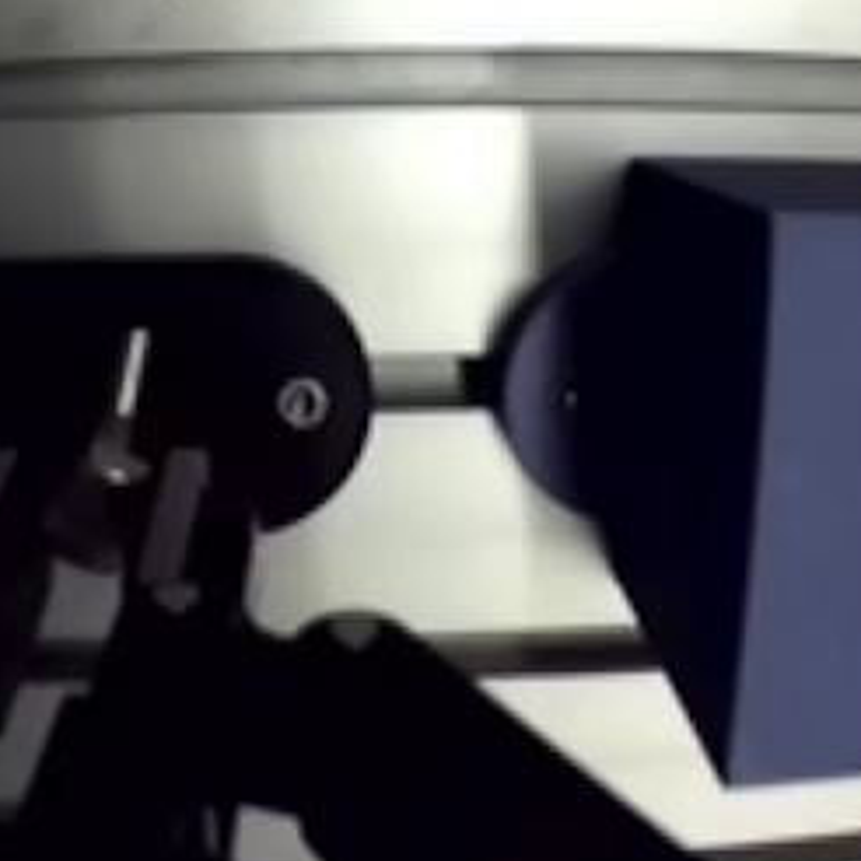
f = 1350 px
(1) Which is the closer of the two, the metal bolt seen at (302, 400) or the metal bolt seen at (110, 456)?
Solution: metal bolt seen at (110, 456)
